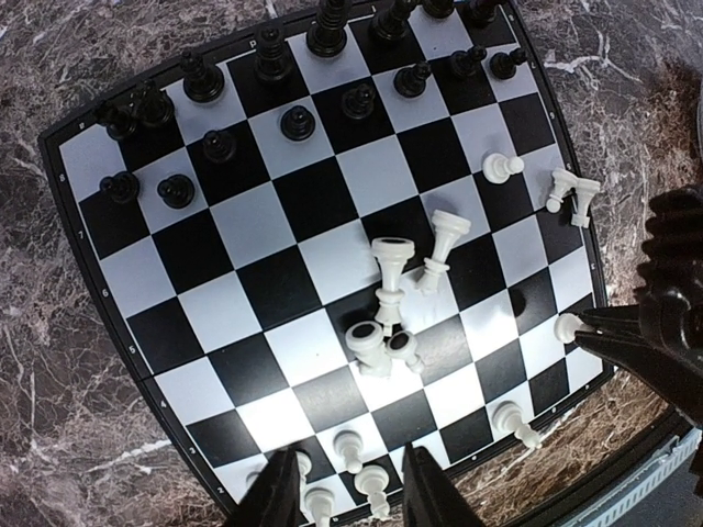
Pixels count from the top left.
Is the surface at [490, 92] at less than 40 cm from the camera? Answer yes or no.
Yes.

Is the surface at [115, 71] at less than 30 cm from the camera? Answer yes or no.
Yes.

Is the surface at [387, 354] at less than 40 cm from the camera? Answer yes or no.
Yes.

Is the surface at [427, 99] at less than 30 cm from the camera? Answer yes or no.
Yes.

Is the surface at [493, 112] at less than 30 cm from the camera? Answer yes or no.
Yes.

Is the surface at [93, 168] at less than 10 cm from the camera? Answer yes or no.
No.

